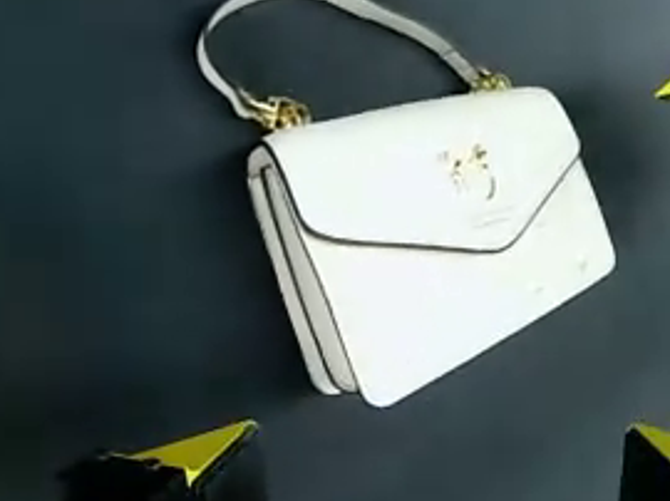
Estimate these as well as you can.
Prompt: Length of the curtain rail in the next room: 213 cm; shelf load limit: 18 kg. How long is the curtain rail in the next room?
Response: The curtain rail in the next room is 213 cm long.

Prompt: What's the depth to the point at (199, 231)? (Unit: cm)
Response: 26.7 cm, roughly.

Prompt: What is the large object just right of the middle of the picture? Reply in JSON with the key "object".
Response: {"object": "handbag"}

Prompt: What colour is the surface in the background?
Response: Dark blue-grey

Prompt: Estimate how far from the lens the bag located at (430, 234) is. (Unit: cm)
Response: Close to 25.3 cm.

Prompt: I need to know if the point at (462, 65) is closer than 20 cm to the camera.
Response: no

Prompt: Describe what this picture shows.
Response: A white handbag with gold-coloured fittings lies on a dark surface, with black and yellow gripper parts showing at the edges.

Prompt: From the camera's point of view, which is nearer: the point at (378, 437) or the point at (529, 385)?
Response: That would be the point at (378, 437).

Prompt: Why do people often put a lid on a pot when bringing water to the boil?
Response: A lid keeps the heat in, so the water boils sooner.

